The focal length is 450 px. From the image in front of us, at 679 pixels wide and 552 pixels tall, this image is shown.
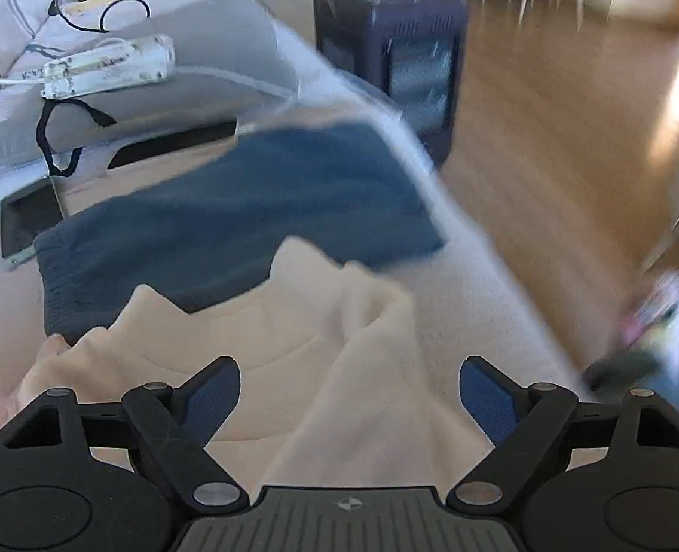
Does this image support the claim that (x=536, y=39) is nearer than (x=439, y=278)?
No

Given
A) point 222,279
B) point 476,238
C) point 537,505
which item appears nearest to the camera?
point 537,505

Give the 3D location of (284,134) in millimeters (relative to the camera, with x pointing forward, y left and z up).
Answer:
(328, 42, 108)

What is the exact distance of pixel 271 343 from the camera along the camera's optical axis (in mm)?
253

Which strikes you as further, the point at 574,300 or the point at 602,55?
the point at 602,55

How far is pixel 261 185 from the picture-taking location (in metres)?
0.312

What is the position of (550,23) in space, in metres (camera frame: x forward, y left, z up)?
(1.969, -1.154, 1.378)

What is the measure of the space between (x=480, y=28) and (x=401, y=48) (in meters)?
1.386

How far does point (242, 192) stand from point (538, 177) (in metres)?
0.949

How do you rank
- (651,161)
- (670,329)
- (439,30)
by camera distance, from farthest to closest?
(651,161) → (439,30) → (670,329)

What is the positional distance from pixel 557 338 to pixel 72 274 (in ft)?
2.470

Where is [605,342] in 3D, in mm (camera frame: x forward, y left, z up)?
(724, -494, -128)

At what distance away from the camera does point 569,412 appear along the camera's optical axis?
3.21 inches

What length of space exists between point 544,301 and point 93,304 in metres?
0.767

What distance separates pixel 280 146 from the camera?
326 mm

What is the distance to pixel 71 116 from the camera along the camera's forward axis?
0.414 m

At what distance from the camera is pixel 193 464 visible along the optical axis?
0.069 metres

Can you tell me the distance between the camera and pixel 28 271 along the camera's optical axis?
32.1cm

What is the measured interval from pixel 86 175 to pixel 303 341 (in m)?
0.334

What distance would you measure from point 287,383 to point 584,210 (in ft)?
3.190

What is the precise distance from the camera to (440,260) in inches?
12.30

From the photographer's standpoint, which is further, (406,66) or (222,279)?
(406,66)

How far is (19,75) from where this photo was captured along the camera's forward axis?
0.637 metres
